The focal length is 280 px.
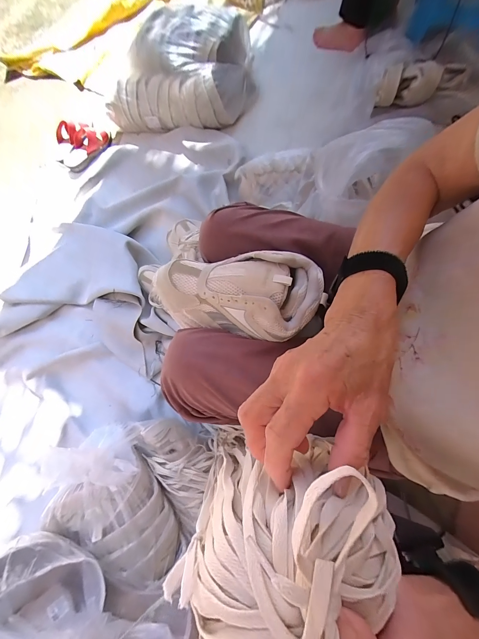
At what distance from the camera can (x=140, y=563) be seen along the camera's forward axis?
1.762ft

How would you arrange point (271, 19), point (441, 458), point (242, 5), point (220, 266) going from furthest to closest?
point (242, 5), point (271, 19), point (220, 266), point (441, 458)

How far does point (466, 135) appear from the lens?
24.5 cm

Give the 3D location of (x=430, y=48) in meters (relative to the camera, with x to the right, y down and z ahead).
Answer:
(0.684, -0.972, 1.007)

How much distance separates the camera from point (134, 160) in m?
1.069

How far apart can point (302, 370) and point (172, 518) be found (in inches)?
22.84

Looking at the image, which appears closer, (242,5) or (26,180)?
(26,180)

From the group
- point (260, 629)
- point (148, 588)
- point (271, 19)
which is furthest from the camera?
point (271, 19)

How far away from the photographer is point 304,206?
70.6 cm

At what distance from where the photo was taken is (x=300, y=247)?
0.415m

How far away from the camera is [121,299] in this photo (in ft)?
2.656

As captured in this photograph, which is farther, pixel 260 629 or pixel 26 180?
pixel 26 180

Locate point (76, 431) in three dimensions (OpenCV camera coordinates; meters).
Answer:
(-0.439, 0.302, 0.756)

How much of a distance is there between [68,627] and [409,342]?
26.01 inches

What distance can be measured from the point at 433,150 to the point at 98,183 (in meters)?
1.119

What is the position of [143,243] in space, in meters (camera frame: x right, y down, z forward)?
(-0.332, -0.262, 0.970)

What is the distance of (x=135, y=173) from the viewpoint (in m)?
1.088

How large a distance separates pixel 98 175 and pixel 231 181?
510 mm

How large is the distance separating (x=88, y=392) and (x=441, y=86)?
1499 millimetres

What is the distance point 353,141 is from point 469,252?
42.4 centimetres

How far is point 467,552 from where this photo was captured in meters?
0.551

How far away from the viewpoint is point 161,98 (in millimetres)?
1000

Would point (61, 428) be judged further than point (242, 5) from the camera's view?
No
